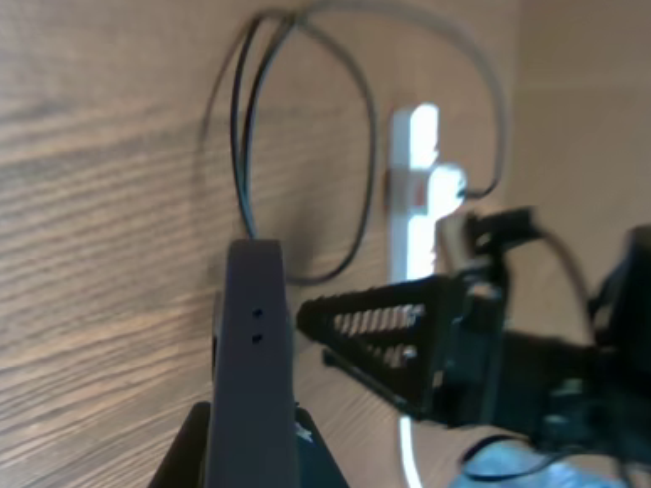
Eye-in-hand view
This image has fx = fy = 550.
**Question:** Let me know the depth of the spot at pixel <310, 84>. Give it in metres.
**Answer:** About 0.431 metres from the camera.

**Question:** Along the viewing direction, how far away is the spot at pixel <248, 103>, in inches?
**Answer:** It's roughly 14.7 inches from the lens.

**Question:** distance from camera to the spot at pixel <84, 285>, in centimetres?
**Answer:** The spot at pixel <84, 285> sits about 28.0 centimetres away.

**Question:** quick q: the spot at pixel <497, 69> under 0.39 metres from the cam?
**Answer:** nope

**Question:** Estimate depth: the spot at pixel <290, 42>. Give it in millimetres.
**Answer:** Somewhere near 404 millimetres.

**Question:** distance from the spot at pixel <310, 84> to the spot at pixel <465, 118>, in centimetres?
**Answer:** I'd say 34.4 centimetres.

